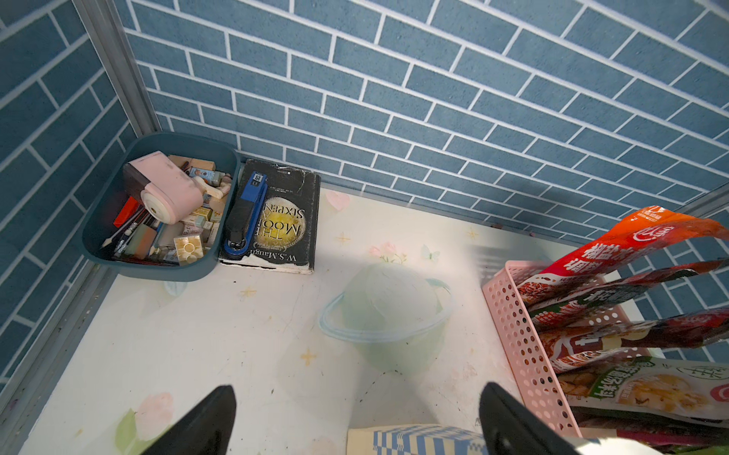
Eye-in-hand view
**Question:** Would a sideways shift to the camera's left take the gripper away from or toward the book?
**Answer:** toward

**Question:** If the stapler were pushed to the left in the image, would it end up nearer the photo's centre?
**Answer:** no

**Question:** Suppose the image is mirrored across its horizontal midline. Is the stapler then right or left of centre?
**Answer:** left

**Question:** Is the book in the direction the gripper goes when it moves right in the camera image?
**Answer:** no

